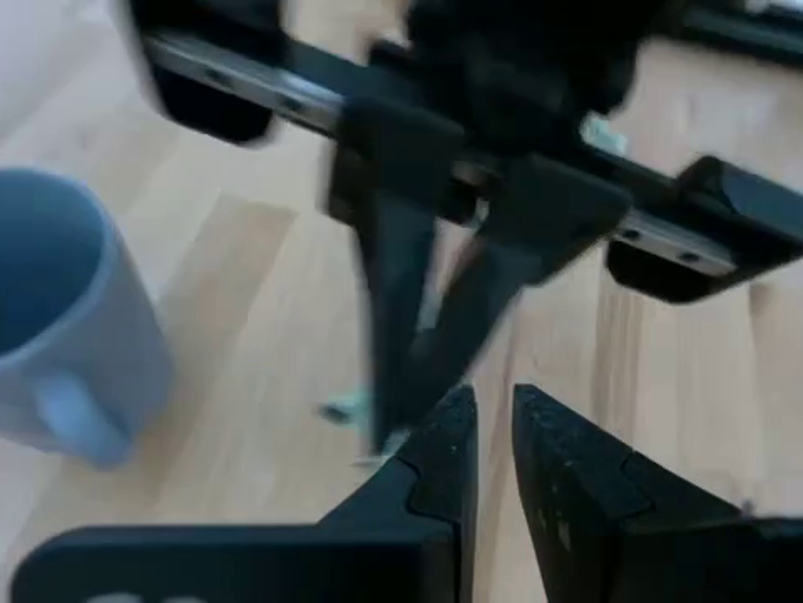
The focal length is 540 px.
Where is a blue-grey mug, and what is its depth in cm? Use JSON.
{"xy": [35, 357], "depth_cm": 16.6}
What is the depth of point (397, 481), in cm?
6.7
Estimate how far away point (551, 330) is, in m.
0.303
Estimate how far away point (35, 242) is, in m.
0.213
